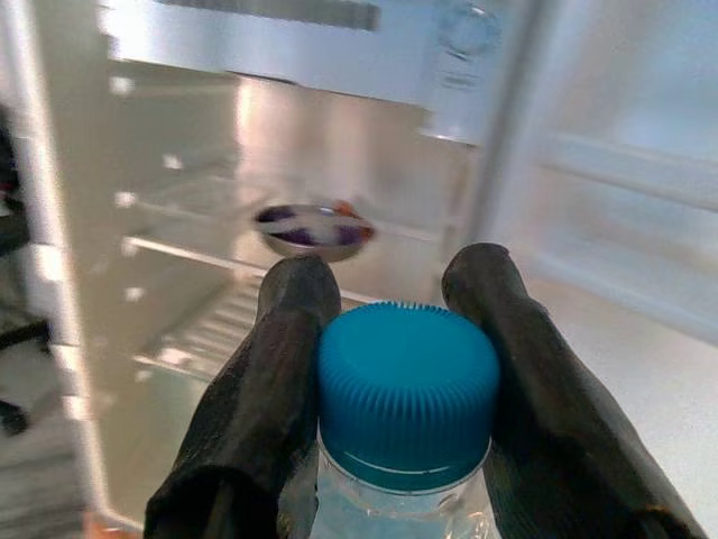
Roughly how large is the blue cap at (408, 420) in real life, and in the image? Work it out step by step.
Real size ≈ 2.9 cm
Opposite edges: (408, 305), (408, 490)
Apparent size = 490 - 305 = 185 px
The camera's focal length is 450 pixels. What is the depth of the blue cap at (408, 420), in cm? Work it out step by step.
Depth = focal length × real size / apparent size = 450 × 2.9 / 185 = 7.1 cm
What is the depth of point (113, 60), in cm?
45.4
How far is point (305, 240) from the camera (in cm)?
52.8
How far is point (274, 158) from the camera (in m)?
0.713
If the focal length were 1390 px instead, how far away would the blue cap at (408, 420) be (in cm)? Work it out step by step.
Depth = focal length × real size / apparent size = 1390 × 2.9 / 185 = 21.8 cm
